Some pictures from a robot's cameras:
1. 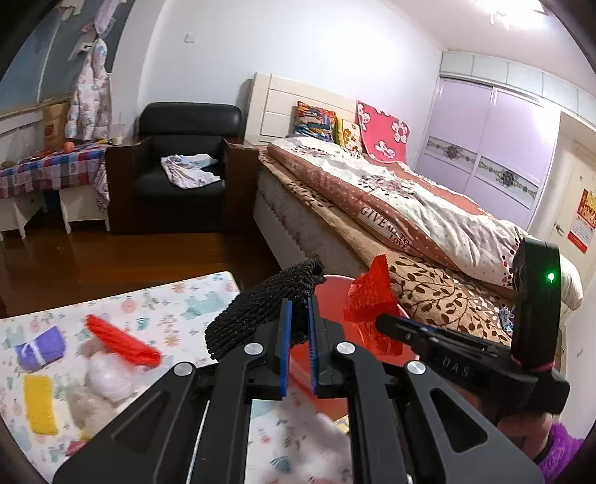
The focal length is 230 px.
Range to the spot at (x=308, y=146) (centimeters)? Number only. 130.9
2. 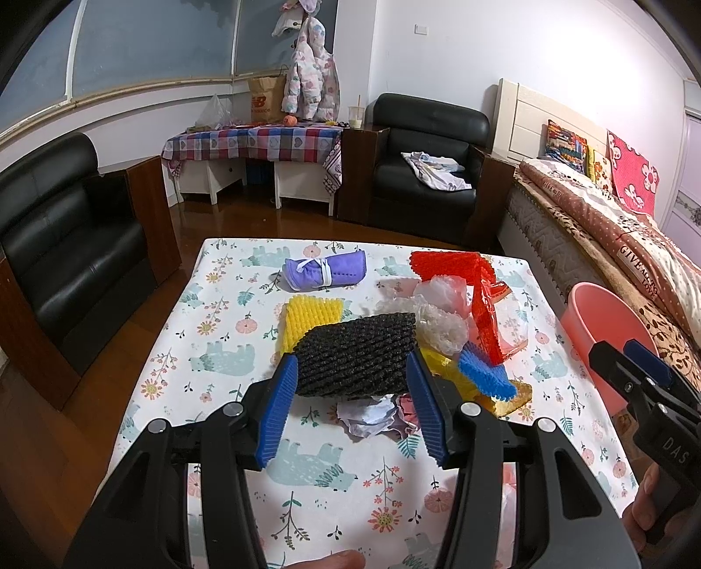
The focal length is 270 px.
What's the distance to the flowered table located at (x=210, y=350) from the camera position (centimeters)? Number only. 23.5
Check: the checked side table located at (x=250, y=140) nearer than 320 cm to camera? yep
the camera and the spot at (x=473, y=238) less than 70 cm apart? nope
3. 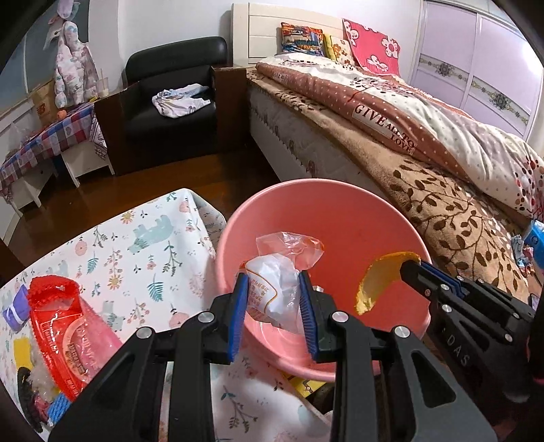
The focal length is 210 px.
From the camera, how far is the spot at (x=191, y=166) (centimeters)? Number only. 114.8
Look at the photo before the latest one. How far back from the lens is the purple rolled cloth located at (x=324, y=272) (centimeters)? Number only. 30.8
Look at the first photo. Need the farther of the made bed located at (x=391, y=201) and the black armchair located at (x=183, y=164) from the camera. black armchair
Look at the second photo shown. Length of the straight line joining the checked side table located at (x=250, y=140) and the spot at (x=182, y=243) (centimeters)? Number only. 70.7
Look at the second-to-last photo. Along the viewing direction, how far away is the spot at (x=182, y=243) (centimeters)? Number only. 127.5
